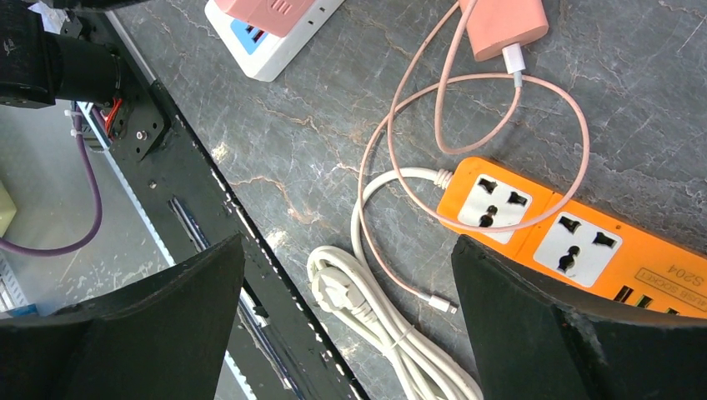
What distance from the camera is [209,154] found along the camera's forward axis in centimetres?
36.1

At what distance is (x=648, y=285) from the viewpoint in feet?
0.624

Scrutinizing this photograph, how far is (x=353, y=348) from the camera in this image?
1.034 feet

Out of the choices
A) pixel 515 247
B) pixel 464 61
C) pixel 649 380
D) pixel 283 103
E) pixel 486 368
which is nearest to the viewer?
pixel 649 380

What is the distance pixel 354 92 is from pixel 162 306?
0.762ft

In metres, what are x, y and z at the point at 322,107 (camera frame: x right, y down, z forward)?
(-0.024, -0.077, 0.298)

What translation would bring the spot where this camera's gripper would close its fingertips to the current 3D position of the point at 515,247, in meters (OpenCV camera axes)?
(0.100, 0.011, 0.067)

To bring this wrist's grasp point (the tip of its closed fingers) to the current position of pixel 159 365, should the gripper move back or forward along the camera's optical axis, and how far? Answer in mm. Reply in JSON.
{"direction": "back", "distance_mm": 67}

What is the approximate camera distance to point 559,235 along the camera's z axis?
207 millimetres

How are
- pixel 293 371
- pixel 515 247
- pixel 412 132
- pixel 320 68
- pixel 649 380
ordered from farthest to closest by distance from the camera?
pixel 293 371, pixel 320 68, pixel 412 132, pixel 515 247, pixel 649 380

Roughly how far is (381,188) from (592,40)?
16.4 cm

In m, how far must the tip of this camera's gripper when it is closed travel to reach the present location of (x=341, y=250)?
0.145

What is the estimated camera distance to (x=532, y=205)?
0.210 m

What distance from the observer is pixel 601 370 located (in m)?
0.061

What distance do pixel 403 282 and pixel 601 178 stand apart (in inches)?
5.99

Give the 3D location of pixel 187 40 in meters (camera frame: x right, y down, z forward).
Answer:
(-0.163, -0.159, 0.353)

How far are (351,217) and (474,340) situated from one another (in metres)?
0.185

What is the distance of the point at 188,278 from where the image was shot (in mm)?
97

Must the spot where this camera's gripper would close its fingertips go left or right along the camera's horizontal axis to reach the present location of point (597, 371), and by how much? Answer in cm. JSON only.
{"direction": "right", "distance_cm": 4.4}

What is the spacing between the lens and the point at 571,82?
21.9cm

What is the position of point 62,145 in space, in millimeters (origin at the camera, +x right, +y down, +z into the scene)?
(-383, -74, 473)

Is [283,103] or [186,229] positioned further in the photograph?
[186,229]

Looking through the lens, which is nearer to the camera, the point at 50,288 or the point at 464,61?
the point at 464,61

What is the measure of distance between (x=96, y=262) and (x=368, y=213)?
15.77 inches

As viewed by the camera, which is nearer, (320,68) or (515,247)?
(515,247)

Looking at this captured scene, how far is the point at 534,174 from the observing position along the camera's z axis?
0.770 feet

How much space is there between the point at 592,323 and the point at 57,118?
60.9 cm
